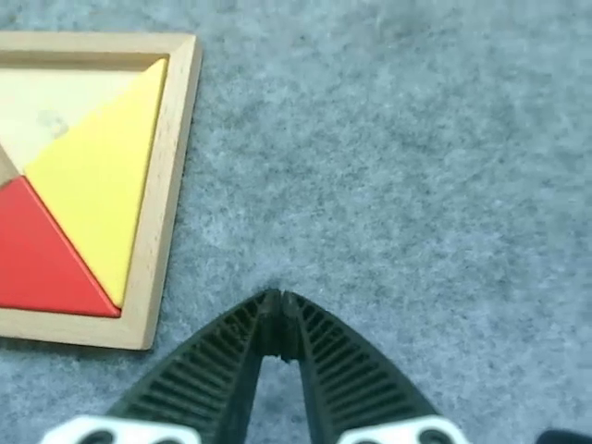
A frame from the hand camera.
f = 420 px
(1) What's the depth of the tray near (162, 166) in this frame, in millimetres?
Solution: 150
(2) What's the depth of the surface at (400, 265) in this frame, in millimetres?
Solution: 143
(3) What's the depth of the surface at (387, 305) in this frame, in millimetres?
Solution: 140
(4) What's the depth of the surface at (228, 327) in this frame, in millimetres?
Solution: 105
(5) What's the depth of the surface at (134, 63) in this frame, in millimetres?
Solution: 167
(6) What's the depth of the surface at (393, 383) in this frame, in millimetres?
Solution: 88
